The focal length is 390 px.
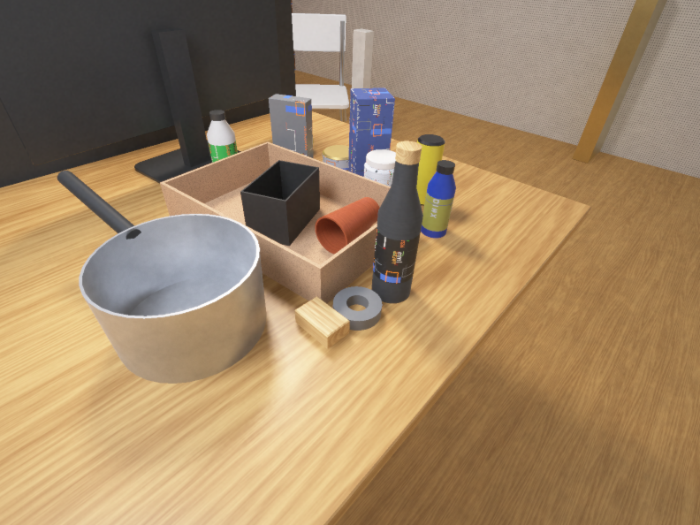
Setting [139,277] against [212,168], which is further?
[212,168]

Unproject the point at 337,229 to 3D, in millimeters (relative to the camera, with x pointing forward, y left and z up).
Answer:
(699, 23, 59)

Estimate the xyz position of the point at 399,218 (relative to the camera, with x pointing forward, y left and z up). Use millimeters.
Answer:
(495, -62, 55)

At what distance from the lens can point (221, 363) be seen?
1.551ft

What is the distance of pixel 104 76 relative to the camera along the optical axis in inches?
28.10

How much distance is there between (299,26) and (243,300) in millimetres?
2372

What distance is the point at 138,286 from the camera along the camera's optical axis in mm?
553

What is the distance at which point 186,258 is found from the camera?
0.584 metres

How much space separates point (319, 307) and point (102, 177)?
25.97 inches

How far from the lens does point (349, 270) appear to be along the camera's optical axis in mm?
595

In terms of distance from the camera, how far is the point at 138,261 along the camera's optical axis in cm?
54.0

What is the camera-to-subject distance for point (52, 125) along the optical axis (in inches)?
26.79

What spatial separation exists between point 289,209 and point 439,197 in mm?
256

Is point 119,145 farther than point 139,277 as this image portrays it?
Yes

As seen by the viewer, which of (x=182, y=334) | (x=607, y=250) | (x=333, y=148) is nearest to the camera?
(x=182, y=334)

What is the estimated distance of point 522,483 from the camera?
3.550 feet

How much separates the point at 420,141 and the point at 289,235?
308 millimetres
